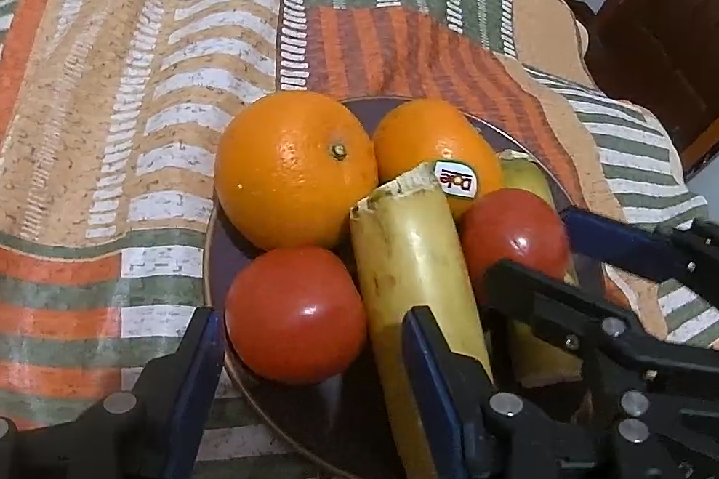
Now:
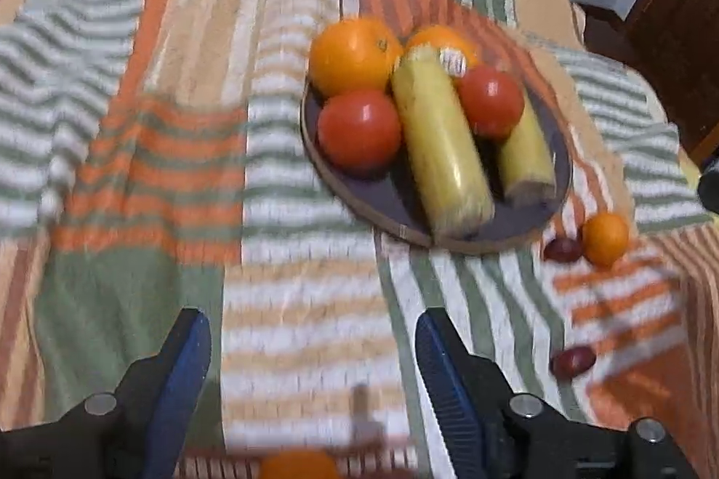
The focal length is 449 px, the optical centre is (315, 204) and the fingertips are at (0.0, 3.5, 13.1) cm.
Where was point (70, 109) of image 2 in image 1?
out of view
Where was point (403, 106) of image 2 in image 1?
[372, 289]
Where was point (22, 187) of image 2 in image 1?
out of view
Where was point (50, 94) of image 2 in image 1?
out of view
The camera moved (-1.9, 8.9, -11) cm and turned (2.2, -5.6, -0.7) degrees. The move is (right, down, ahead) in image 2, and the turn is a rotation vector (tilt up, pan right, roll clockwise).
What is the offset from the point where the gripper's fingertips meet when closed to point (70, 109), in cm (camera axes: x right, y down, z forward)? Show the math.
Same point in image 1: out of view, so can't triangulate
Estimated depth ≈ 25.8 cm
Right of the camera ≈ -16.1 cm
Down from the camera ≈ -6.3 cm
From the fingertips = (right, down, depth) - fingertips = (-16.1, -6.3, 25.8) - (0.0, 3.5, 13.1) = (-16.1, -9.8, 12.7) cm
Is that point where the fingertips would close? no
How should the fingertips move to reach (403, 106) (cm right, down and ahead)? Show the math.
Same point in image 1: (372, 289)
Lens distortion: small
With the camera's turn undone = (372, 289) rotated by (-2.2, 5.6, 0.7) degrees = (417, 310)
Disparity in y = 310 - 106 = 204 px
Pixels from centre = 310 - 204 = 106 px
Depth = (focal length × move down - pixels from centre × move ahead) / disparity = (449 × 8.9 - 106 × (-11)) / 204 = (3996.1 - (-1166)) / 204 = 5162.1 / 204 = 25.3 cm
Right of the camera ≈ 5.1 cm
Down from the camera ≈ -5.7 cm
From the fingertips = (right, down, depth) - fingertips = (5.1, -5.7, 25.3) - (0.0, 3.5, 13.1) = (5.1, -9.2, 12.2) cm
Is that point where the fingertips would close? no
